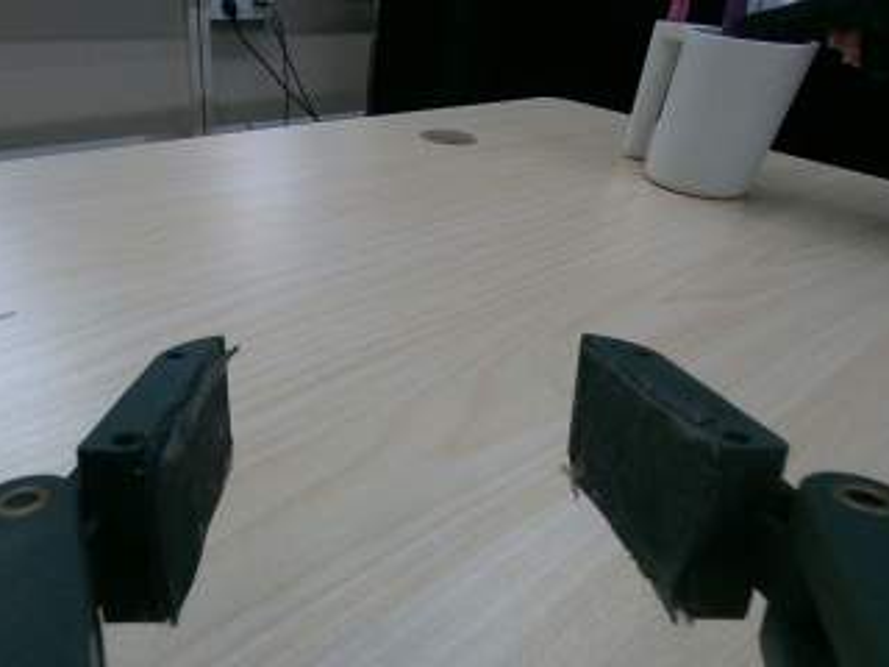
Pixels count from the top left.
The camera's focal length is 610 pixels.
I'm curious how wide the cup is.
=> Roughly 0.101 metres
